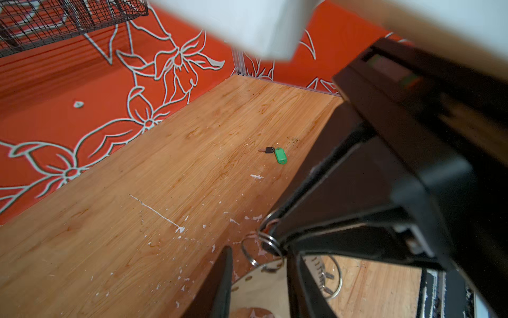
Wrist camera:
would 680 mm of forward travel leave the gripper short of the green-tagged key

No

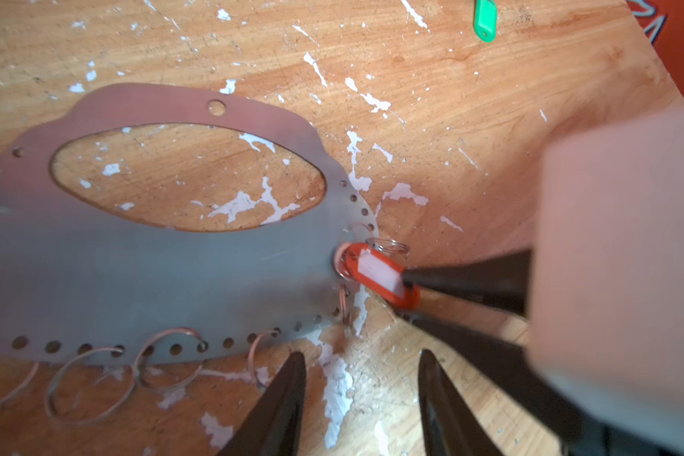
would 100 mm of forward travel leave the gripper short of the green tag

Yes

